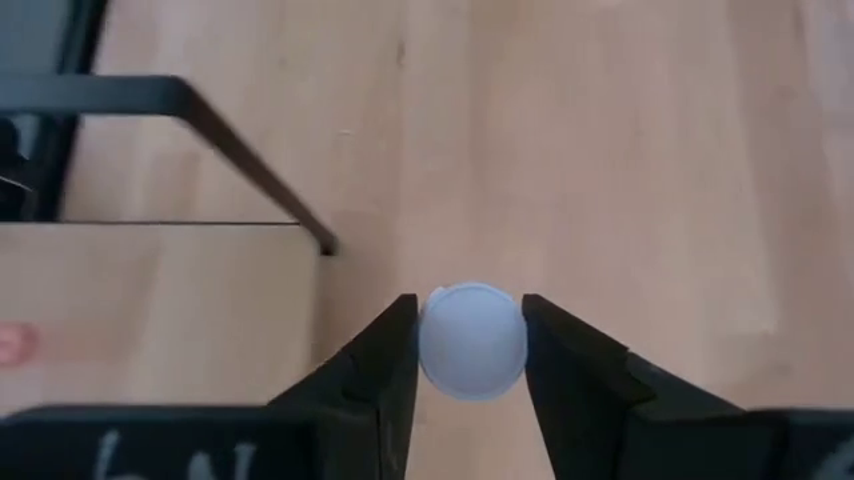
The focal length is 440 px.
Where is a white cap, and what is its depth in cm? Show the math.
Position in the image: (473, 332)
Edges: (473, 283), (473, 399)
Apparent span = 399 - 283 = 116 px
Real span ≈ 2.7 cm
Depth = focal length * real span / apparent span = 440 * 2.7 / 116 = 10.2 cm
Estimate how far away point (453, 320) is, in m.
0.10
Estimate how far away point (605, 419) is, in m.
0.06
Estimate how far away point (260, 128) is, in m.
0.30
